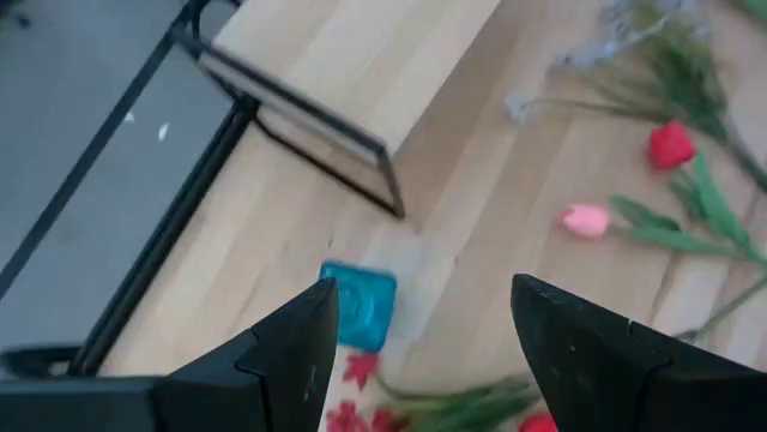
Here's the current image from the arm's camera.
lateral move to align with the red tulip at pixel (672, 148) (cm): right: 27.5
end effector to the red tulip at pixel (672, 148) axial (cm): 29.0
